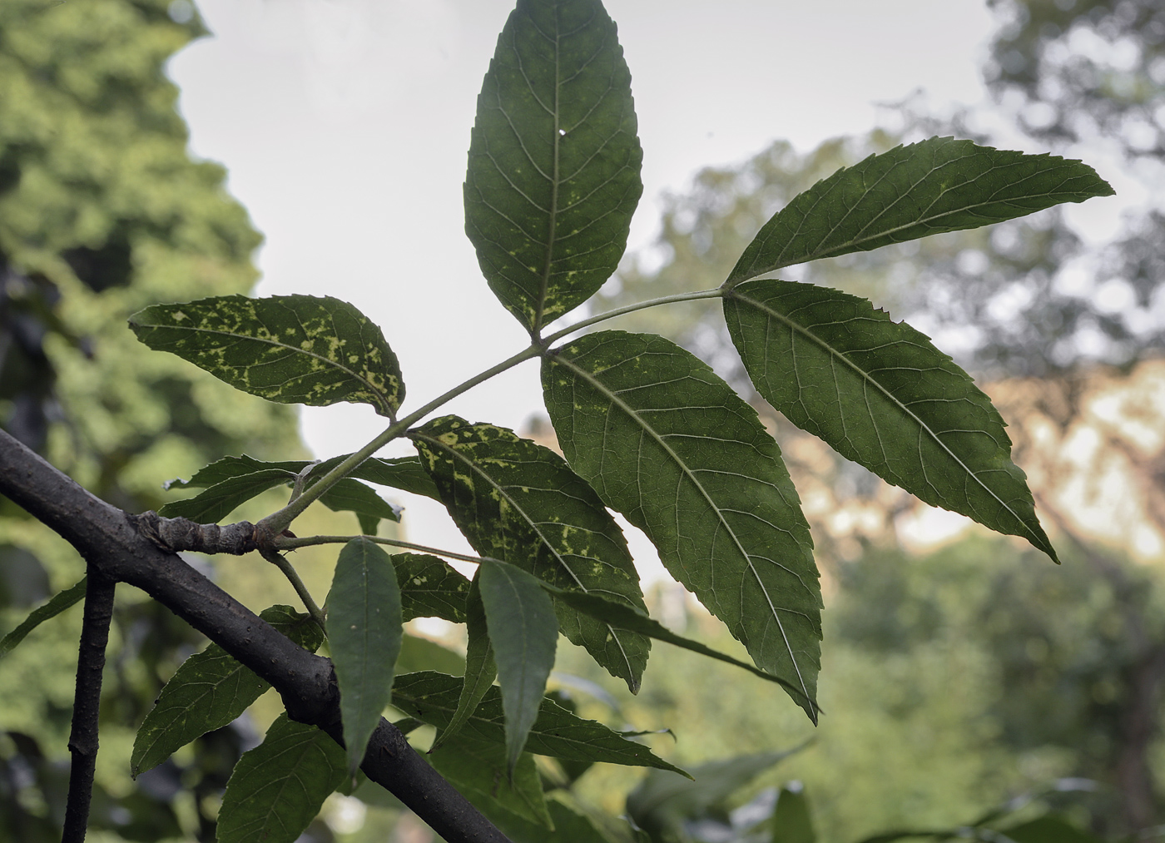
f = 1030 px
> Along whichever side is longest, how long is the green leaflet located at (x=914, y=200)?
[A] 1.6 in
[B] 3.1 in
[B] 3.1 in
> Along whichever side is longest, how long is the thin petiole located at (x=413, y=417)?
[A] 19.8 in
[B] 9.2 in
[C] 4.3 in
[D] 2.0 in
[C] 4.3 in
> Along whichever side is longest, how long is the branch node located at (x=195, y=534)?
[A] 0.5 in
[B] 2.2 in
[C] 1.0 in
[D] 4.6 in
[C] 1.0 in
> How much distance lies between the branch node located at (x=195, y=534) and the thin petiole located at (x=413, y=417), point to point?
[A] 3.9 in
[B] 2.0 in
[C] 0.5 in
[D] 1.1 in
[B] 2.0 in
